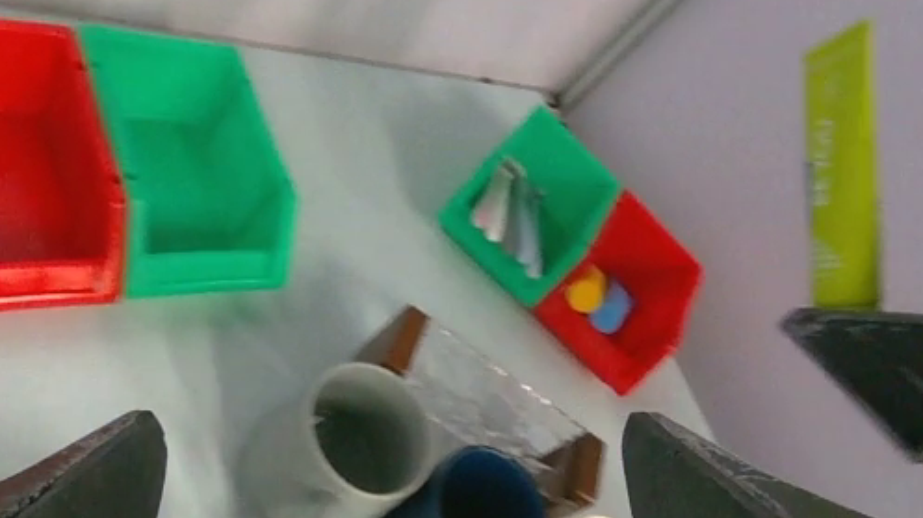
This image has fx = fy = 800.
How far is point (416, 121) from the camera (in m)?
0.829
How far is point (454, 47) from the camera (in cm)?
85.6
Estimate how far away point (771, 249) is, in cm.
84.5
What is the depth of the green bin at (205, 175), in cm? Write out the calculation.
Physical span ≈ 18.7 cm
Edges: (173, 38), (219, 290)
Span in the image = √((219 - 173)² + (290 - 38)²) = 256 px
Depth = focal length × physical span / span in the image = 800 × 18.7 / 256 = 58.4 cm
